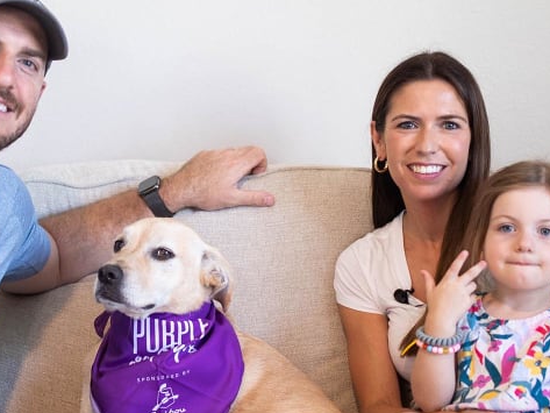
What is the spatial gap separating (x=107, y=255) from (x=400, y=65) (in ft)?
2.67

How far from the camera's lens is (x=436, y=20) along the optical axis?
8.71ft

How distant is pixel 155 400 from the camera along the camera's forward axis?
6.01ft

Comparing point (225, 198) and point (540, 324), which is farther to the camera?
point (225, 198)

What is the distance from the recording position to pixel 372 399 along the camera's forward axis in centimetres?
198

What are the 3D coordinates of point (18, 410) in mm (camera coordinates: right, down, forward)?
(-618, 489, 2112)

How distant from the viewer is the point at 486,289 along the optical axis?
1898 millimetres

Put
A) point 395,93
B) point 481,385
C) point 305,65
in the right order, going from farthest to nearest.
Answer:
point 305,65
point 395,93
point 481,385

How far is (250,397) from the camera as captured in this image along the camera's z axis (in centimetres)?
199

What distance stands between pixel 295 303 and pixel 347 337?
15 cm

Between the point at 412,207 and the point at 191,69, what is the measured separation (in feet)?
2.93

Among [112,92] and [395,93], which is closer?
[395,93]

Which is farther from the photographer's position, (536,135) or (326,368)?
(536,135)

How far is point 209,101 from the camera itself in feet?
8.81

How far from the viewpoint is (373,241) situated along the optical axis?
2152mm

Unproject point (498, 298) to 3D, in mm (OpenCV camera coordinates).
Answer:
(443, 186, 1855)

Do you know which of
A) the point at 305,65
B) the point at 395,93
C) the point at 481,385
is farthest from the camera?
the point at 305,65

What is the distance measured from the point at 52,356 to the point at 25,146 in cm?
82

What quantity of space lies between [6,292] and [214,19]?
1.00 metres

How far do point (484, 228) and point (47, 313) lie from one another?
3.44ft

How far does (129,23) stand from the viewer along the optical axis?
2.65 meters

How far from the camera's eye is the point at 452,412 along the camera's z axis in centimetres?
176

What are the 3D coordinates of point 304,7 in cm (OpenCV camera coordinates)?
(8, -57, 265)
